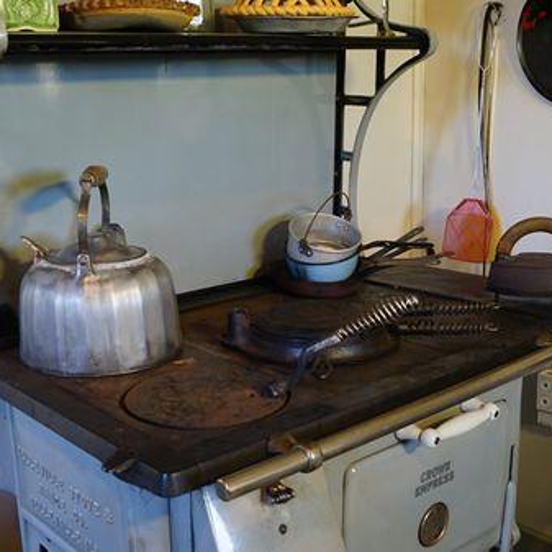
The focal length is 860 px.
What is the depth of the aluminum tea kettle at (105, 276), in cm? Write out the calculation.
Endpoints: (99, 165), (99, 376)
True size ≈ 27.6 cm
Apparent size = 376 - 165 = 211 px
Depth = focal length × true size / apparent size = 860 × 27.6 / 211 = 112.5 cm
